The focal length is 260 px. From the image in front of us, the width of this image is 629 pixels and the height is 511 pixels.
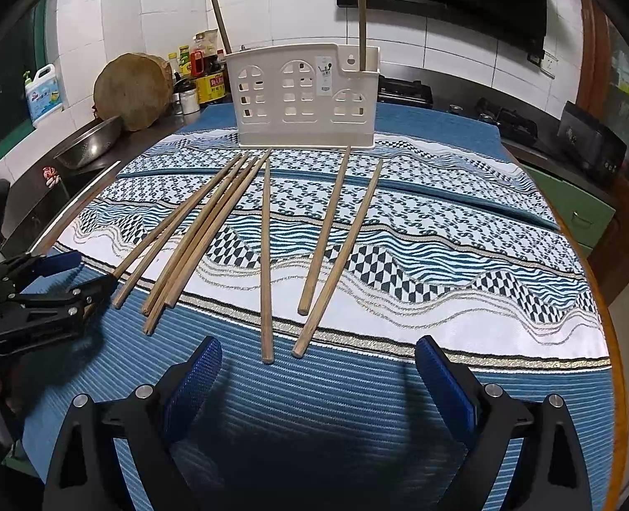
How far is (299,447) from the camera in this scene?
10.1 centimetres

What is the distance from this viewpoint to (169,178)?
29.7 centimetres

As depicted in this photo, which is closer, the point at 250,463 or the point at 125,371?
the point at 250,463

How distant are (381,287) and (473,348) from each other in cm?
7.5

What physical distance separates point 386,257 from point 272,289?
8.5cm

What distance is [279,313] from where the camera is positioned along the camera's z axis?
0.513 feet

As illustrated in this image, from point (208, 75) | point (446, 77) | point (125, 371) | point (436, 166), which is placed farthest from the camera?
point (446, 77)

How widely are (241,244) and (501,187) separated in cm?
31.4

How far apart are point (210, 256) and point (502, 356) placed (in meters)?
0.23

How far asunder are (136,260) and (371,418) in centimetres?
22.7

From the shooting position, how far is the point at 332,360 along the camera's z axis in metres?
0.13

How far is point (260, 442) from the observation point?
0.10m

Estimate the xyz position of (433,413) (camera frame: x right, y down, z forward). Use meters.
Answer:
(0.064, 0.084, 0.107)

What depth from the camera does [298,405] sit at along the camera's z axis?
0.12 meters

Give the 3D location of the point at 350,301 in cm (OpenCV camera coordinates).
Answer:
(2.3, 2.9, 16.1)

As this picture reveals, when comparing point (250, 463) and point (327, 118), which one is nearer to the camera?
point (250, 463)

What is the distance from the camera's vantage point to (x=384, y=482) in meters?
0.08

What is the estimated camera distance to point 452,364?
8.1 cm

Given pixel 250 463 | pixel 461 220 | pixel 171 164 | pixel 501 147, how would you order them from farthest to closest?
pixel 501 147 > pixel 171 164 > pixel 461 220 > pixel 250 463

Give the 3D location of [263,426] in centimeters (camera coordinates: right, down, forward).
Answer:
(-2.6, 8.8, 10.8)

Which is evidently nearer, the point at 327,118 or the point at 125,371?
the point at 125,371

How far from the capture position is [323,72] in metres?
0.24

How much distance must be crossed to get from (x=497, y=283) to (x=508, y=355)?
0.06 meters
